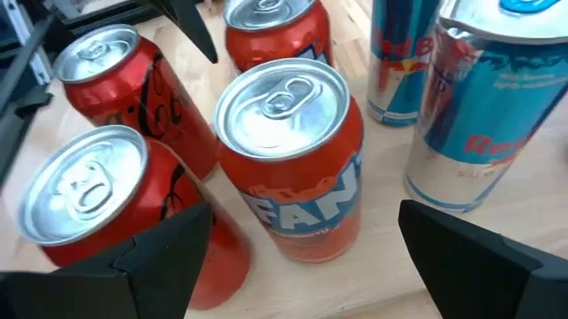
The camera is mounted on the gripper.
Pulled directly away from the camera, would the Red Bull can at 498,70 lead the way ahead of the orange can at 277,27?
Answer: No
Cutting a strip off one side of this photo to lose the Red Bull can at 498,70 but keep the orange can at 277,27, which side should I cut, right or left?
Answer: Right
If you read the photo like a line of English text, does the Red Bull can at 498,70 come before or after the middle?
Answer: After
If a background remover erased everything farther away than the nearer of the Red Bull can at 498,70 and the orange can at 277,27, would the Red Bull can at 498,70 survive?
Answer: Yes
